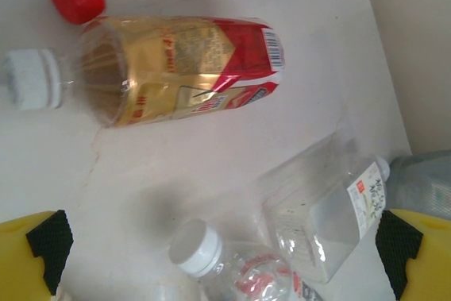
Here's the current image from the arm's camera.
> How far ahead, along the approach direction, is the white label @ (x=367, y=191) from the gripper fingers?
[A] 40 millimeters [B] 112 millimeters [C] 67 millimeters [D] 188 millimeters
[D] 188 millimeters
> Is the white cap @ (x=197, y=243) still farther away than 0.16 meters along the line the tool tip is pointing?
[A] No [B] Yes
[A] No
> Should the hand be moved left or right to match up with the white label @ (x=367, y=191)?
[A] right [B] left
[A] right
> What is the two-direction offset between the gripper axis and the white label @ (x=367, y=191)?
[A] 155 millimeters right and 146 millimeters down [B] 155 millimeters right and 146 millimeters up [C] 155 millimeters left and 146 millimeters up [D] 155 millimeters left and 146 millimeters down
[A] 155 millimeters right and 146 millimeters down
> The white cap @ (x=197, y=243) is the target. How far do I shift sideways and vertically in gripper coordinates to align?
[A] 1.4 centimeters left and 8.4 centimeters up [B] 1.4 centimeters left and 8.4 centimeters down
[B] 1.4 centimeters left and 8.4 centimeters down
